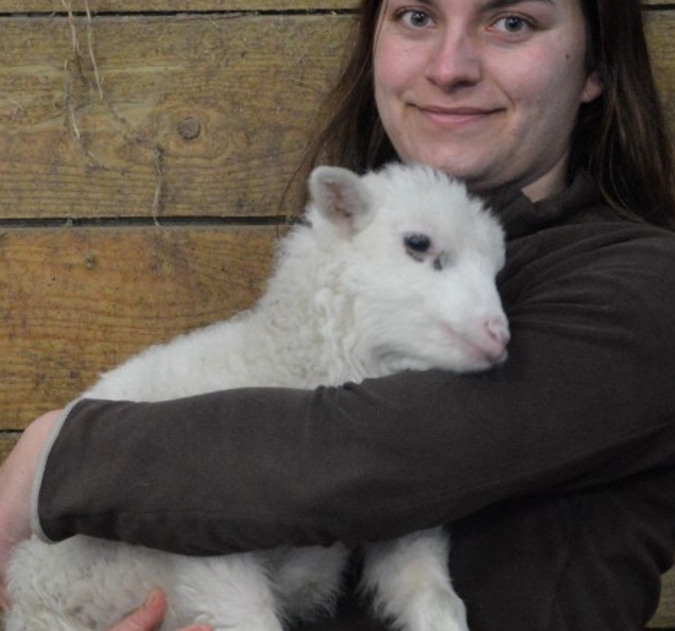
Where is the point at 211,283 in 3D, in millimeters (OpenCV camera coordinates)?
(-234, -59, 2518)

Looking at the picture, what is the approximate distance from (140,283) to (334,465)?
1.19 m

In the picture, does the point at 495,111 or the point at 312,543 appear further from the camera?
the point at 495,111

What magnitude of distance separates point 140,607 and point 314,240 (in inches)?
20.9

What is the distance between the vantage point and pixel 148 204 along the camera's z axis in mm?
2520

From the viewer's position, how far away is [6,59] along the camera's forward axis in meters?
2.50

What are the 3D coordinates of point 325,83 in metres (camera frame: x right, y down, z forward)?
(-0.02, -0.43, 2.51)

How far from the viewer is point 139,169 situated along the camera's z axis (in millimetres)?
2515

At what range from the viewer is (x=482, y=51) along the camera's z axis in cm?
182

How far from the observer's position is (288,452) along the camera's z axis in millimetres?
1423

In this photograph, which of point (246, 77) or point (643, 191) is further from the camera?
point (246, 77)

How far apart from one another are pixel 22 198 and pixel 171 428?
3.79ft

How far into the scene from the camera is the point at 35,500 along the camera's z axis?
1.55 m

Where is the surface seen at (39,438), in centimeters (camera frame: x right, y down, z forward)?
(-37, 15, 169)

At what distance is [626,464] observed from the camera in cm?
152

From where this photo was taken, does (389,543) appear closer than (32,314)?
Yes

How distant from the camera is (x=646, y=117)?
194 cm

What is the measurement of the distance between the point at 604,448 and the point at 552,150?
0.60 meters

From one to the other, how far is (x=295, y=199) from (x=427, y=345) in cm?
92

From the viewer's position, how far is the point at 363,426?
4.64 ft

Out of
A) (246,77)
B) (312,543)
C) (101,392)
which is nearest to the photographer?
(312,543)

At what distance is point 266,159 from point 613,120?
779 millimetres

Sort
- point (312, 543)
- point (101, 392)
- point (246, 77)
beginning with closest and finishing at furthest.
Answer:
point (312, 543) < point (101, 392) < point (246, 77)
